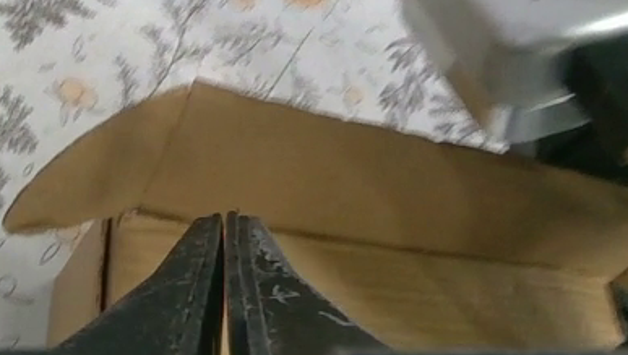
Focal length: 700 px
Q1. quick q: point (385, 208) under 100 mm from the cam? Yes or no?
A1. No

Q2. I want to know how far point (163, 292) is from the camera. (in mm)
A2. 95 mm

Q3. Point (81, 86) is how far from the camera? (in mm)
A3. 287 mm

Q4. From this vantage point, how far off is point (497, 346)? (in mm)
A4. 222 mm

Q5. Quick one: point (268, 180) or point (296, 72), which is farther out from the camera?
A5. Point (296, 72)

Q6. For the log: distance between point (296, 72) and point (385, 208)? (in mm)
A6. 170 mm

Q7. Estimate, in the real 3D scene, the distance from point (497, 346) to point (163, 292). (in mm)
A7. 152 mm

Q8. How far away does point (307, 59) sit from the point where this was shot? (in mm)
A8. 362 mm

